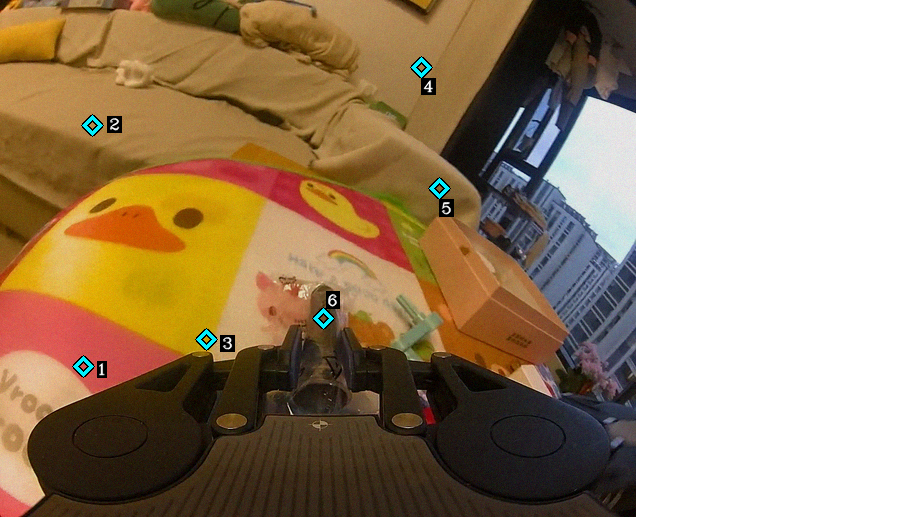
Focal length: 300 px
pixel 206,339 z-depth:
14cm.
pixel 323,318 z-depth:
15cm.
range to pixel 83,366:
9cm.
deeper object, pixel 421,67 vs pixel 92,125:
Pixel 421,67.
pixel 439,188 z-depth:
52cm.
